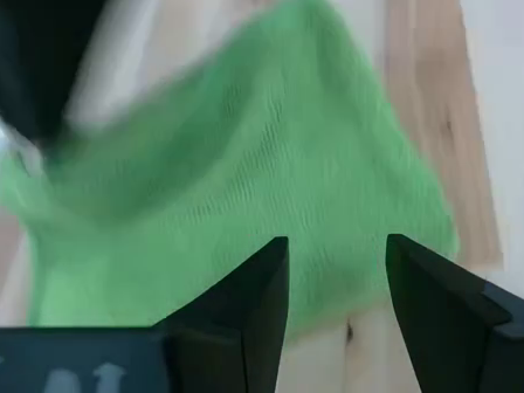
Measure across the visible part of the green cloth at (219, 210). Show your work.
True size ≈ 19.5 cm
Edge pixels: (29, 316), (394, 114)
Size in pixels = √((394 − 29)² + (316 − 114)²) = 417 px
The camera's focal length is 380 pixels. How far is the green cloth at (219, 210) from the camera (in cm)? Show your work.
Distance from the camera = focal length × true size / size in pixels = 380 × 19.5 / 417 = 17.8 cm
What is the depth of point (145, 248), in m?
0.173
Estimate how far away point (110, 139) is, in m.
0.205
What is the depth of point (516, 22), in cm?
18.3
